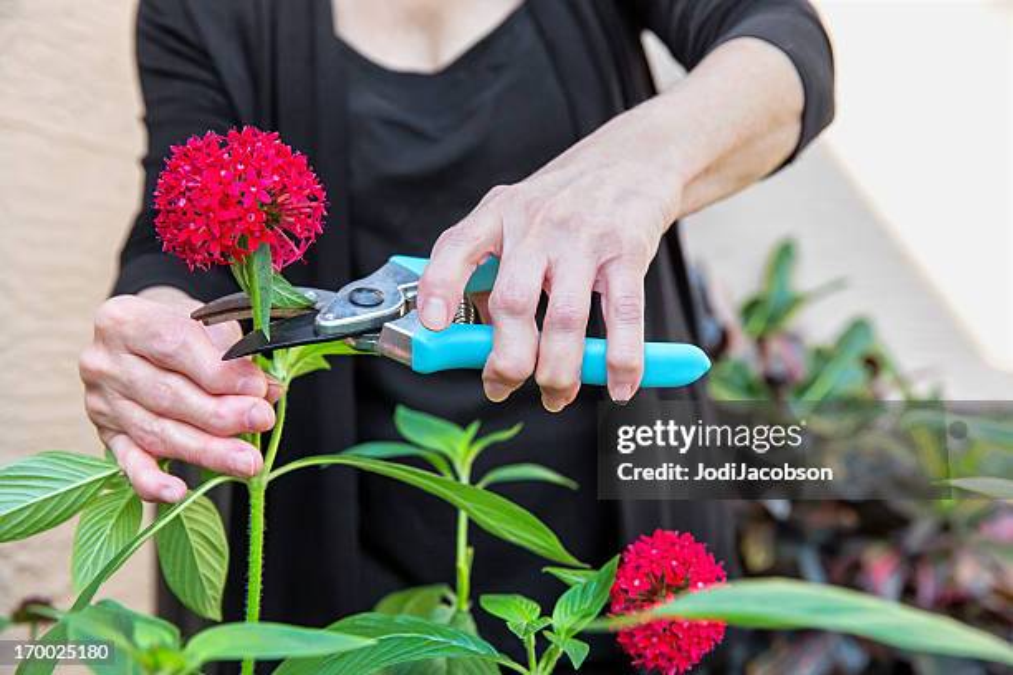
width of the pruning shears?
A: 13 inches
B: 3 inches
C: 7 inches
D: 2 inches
D
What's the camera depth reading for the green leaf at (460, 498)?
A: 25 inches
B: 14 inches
A
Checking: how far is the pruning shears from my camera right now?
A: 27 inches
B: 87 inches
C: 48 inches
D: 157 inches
A
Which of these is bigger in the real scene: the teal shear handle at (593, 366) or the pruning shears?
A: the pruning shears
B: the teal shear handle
A
